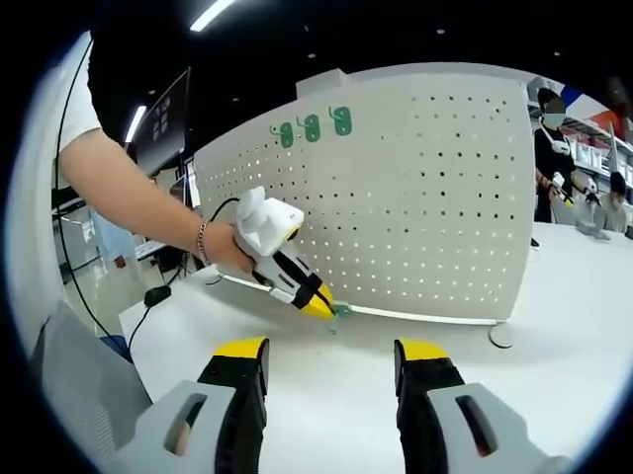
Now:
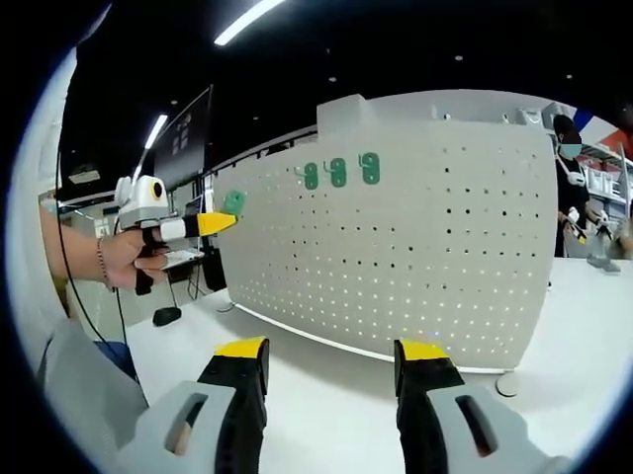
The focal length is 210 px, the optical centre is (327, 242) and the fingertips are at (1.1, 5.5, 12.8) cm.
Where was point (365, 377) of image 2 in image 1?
[357, 332]
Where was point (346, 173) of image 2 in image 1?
[320, 127]
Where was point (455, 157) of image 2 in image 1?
[424, 104]
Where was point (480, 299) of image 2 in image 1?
[462, 258]
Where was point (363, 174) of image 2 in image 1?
[335, 126]
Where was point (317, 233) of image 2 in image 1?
[296, 189]
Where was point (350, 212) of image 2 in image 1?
[325, 165]
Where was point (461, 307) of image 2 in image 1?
[442, 266]
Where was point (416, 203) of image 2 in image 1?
[389, 151]
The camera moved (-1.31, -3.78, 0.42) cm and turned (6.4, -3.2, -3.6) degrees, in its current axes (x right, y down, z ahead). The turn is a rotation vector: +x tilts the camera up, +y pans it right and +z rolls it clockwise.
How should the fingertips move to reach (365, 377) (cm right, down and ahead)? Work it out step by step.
Same point in image 1: (357, 332)
Lens distortion: too large to triangulate
Depth by eye ≈ 28.5 cm
Right of the camera ≈ 6.1 cm
Down from the camera ≈ 22.0 cm
From the fingertips = (right, down, depth) - fingertips = (6.1, 22.0, 28.5) - (1.1, 5.5, 12.8) = (5.0, 16.5, 15.7) cm
If I closed now, would that point be between the fingertips? no
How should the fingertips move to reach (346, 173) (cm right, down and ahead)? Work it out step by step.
Same point in image 1: (320, 127)
Lens distortion: too large to triangulate
Depth by eye ≈ 29.5 cm
Right of the camera ≈ 2.8 cm
Down from the camera ≈ -10.2 cm
From the fingertips = (right, down, depth) - fingertips = (2.8, -10.2, 29.5) - (1.1, 5.5, 12.8) = (1.7, -15.7, 16.7) cm
If I closed now, would that point be between the fingertips? no
